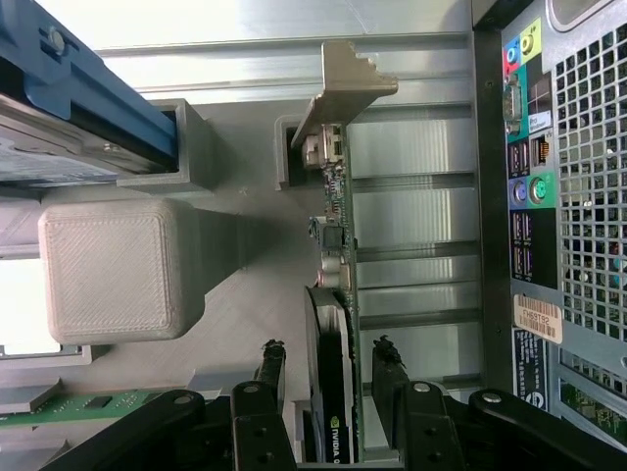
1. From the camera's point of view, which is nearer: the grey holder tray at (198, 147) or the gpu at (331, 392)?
The gpu.
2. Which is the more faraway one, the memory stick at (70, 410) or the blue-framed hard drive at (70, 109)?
The memory stick.
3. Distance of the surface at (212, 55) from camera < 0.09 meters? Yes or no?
No.
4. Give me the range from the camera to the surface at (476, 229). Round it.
About 0.22 meters.
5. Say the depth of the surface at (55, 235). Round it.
About 0.07 meters.
